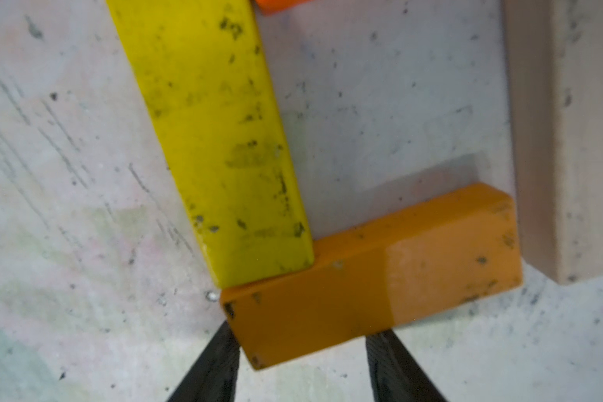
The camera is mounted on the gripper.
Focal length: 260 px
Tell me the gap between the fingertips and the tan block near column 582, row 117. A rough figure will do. 0.10 m.
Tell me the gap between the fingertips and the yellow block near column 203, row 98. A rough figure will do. 0.08 m.
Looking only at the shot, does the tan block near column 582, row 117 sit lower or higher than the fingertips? Higher.
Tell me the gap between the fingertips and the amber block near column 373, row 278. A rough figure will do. 0.04 m.
